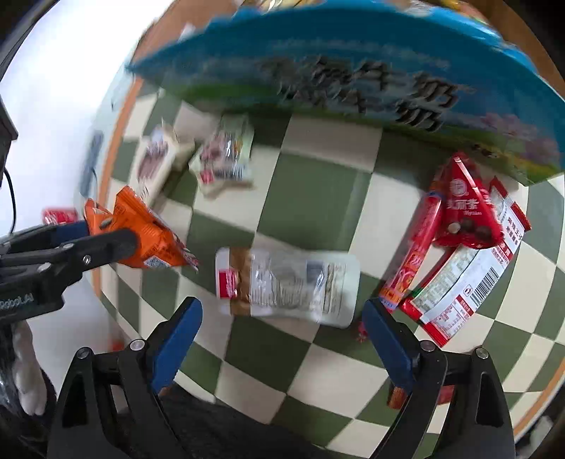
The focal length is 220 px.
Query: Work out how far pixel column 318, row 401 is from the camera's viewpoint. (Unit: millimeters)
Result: 187 millimeters, roughly.
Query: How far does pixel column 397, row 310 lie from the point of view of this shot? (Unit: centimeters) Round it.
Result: I'd estimate 16 centimeters.
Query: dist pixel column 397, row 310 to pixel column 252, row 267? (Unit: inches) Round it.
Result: About 5 inches.
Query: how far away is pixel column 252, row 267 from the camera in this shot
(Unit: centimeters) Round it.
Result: Estimated at 19 centimeters.
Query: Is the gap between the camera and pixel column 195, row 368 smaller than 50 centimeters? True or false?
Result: True
